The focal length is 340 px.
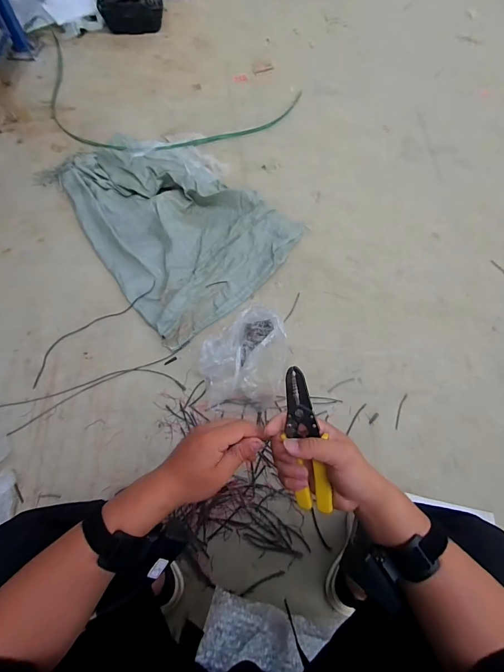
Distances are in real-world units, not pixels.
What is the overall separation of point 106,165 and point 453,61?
66.84 inches

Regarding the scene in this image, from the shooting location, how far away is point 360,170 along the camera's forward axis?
1346 millimetres

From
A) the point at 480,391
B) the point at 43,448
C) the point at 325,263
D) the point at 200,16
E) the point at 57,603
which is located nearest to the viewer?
the point at 57,603

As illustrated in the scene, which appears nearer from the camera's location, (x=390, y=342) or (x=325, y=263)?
(x=390, y=342)

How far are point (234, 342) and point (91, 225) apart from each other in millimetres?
681

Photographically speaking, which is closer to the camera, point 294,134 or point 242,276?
point 242,276

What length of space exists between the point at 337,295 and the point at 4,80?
174.2 cm

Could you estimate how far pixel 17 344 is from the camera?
0.942 metres

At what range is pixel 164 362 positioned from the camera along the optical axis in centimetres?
96.4

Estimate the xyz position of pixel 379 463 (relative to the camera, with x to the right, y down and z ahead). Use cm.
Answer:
(33.3, 33.5, 87.9)

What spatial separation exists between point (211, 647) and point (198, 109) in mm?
1777

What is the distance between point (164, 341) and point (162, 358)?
52 mm

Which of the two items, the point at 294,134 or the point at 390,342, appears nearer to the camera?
the point at 390,342

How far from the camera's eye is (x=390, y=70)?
1.615 m

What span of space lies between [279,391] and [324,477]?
1.638 ft

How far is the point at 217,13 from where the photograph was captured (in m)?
1.839

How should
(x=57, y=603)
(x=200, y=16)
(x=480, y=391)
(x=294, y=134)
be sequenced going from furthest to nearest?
(x=200, y=16) > (x=294, y=134) > (x=480, y=391) > (x=57, y=603)

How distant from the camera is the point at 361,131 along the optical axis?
4.680 ft

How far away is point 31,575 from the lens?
314 mm

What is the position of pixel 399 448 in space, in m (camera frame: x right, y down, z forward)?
(0.398, 0.306, 0.908)

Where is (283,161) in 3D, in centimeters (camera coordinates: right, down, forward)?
(12.6, -69.2, 133.2)

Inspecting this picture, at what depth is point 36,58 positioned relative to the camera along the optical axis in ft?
5.190

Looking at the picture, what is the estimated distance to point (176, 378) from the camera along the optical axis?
3.094ft
